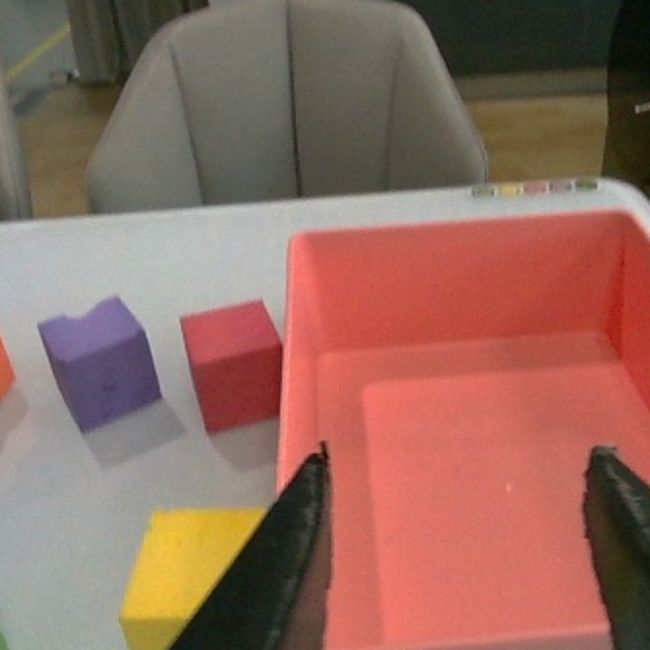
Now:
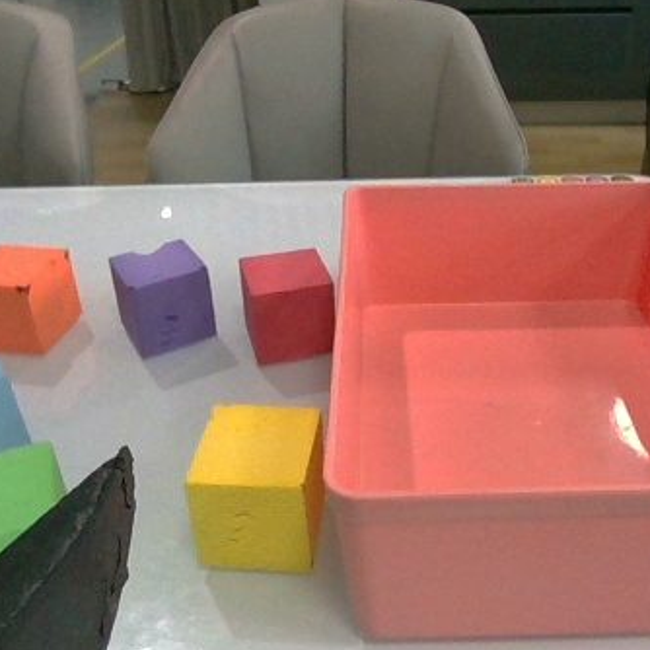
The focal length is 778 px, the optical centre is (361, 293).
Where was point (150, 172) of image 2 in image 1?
[90, 198]
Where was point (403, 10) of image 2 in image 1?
[350, 11]
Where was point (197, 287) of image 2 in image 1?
[135, 352]
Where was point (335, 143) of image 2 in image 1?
[287, 155]
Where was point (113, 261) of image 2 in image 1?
[43, 328]
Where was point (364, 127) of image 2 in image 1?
[316, 135]
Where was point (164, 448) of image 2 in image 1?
[106, 544]
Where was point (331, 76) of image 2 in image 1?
[278, 84]
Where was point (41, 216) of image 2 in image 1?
out of view
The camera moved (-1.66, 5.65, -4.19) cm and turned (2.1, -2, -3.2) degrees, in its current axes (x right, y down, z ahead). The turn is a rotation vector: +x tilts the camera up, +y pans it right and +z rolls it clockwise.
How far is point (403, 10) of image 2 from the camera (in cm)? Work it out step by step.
Same point in image 1: (350, 11)
Lens distortion: small
Without the rotation = (350, 11) rotated by (-2.1, 2, 3.2) degrees = (392, 43)
Disparity in y = 43 - 10 = 33 px
Pixels from centre = 43 - 293 = -250 px
Depth = (focal length * move down - pixels from centre * move ahead) / disparity = (778 * 5.65 - (-250) * (-4.19)) / 33 = (4395.7 - 1047.5) / 33 = 3348.2 / 33 = 101.5 cm
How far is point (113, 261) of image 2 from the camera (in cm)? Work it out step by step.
Same point in image 1: (43, 328)
Lens distortion: small
Without the rotation = (43, 328) rotated by (-2.1, 2, 3.2) degrees = (71, 339)
Disparity in y = 339 - 261 = 78 px
Pixels from centre = 339 - 293 = 46 px
Depth = (focal length * move down - pixels from centre * move ahead) / disparity = (778 * 5.65 - 46 * (-4.19)) / 78 = (4395.7 - (-192.74)) / 78 = 4588.44 / 78 = 58.8 cm
